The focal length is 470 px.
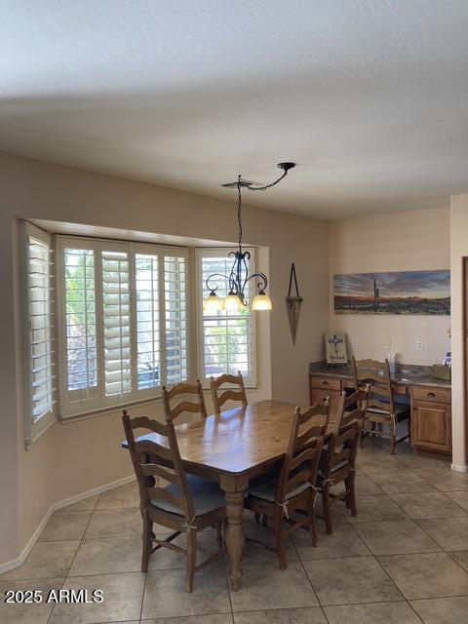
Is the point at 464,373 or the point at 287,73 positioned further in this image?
the point at 464,373

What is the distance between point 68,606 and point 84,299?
7.06 ft

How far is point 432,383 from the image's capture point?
4.59 metres

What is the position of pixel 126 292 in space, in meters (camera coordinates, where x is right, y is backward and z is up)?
(-0.96, -4.15, 0.17)

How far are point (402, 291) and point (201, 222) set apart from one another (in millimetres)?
2482

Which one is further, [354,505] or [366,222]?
[366,222]

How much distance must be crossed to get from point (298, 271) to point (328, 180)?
1.76 m

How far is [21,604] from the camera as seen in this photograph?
2.58 m

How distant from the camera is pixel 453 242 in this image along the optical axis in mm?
4266

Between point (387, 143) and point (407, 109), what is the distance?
0.52 meters

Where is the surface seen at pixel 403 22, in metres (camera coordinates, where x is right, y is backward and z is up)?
(0.58, -1.60, 1.00)

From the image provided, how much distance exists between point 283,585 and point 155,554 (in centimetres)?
88

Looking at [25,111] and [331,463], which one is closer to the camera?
[25,111]

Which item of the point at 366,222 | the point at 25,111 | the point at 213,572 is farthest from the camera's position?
the point at 366,222

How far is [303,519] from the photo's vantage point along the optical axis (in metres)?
3.27

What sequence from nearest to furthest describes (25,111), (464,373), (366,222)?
1. (25,111)
2. (464,373)
3. (366,222)

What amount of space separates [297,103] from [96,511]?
3.25 metres

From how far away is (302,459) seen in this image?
2.80 metres

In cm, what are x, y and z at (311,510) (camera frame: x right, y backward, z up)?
(51, -307, -131)

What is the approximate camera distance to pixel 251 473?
2592 mm

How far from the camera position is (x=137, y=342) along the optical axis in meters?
4.26

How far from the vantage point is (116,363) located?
13.4ft

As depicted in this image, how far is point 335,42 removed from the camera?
1716 millimetres
